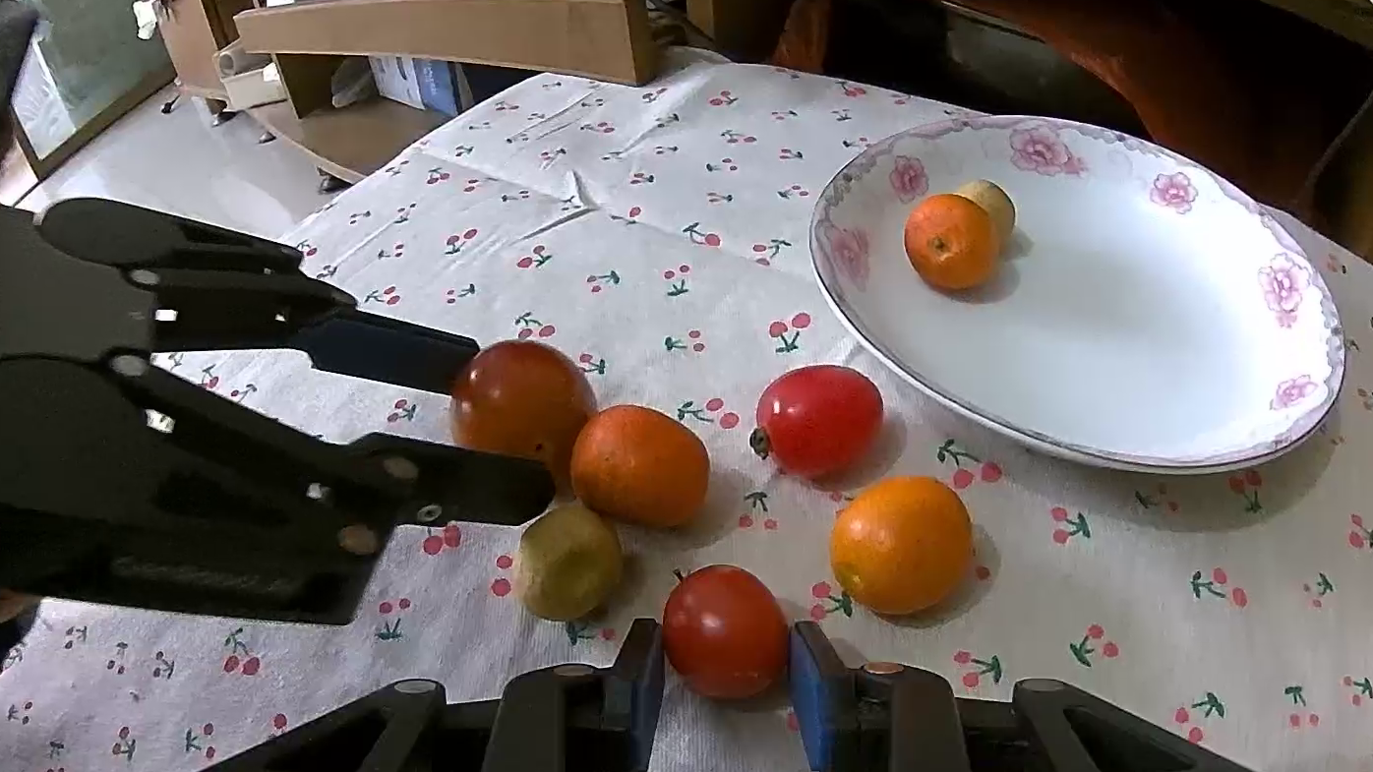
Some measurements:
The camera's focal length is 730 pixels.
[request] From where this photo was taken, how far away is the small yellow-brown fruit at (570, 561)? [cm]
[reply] It's roughly 17.1 centimetres from the lens.
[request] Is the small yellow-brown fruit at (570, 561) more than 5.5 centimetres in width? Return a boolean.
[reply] False
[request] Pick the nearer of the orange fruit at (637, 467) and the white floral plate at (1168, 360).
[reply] The orange fruit is closer.
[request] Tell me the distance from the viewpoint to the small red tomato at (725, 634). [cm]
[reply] Looks like 13.5 centimetres.
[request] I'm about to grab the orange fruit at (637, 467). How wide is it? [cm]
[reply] Around 3.5 centimetres, I'd say.
